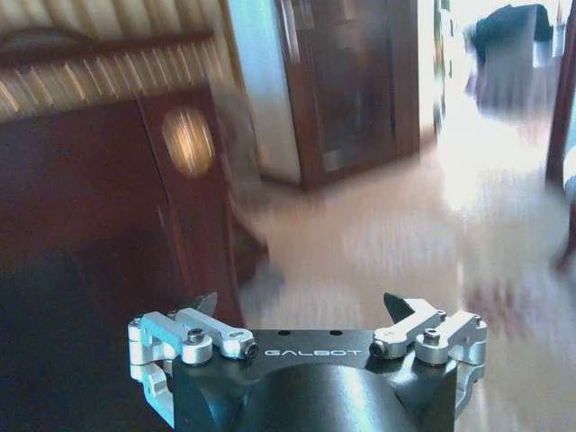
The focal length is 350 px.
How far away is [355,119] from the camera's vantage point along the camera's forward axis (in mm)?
1976

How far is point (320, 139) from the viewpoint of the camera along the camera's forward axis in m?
1.907

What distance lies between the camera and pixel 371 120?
201.6 cm
